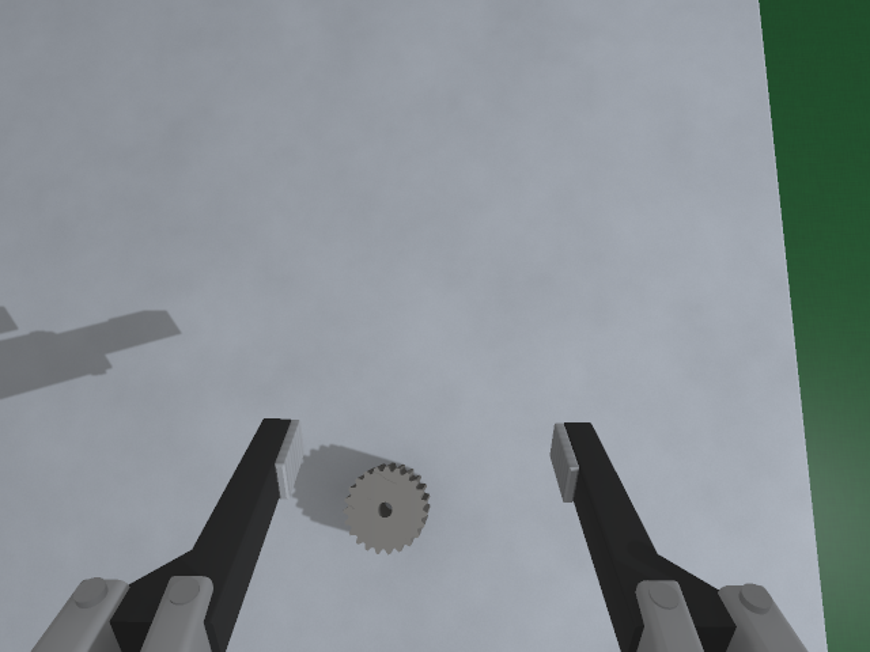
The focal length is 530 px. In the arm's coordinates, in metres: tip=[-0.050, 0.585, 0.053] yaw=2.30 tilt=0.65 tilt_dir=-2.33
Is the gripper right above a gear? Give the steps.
Gear: at (377, 515)
Spot straight below the gripper: (444, 430)
Gap right in the picture ≈ -0.029 m
Gap up in the picture ≈ -0.037 m
Picture right, in the arm's axes = (cos(yaw), sin(yaw)) = (cos(2.30), sin(2.30)) = (-0.666, 0.746)
Picture up, in the arm's axes = (-sin(yaw), cos(yaw)) = (-0.746, -0.666)
Move = gap right · picture right + gap up · picture up = -0.029 · (-0.666, 0.746) + (-0.037) · (-0.746, -0.666) = (0.047, 0.003) m
Target = tip + move = (-0.050, 0.585) + (0.047, 0.003) = (-0.003, 0.588) m
Length of the move = √(0.047² + 0.003²) = 0.047 m
Lined up (within 0.02 m)? 0.047 ≥ 0.02, so no
